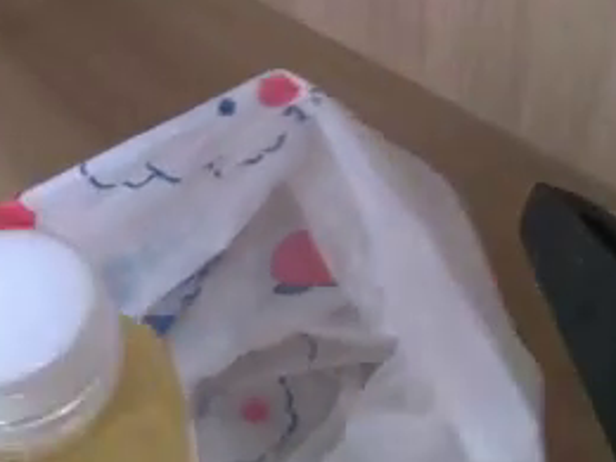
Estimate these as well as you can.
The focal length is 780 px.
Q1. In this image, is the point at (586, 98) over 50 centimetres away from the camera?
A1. No.

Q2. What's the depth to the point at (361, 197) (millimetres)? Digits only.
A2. 250

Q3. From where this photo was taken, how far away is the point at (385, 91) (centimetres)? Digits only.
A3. 45.2

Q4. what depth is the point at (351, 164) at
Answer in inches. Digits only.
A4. 9.7

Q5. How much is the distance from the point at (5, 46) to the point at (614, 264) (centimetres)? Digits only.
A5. 53.1

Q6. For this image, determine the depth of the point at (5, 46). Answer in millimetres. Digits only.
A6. 545

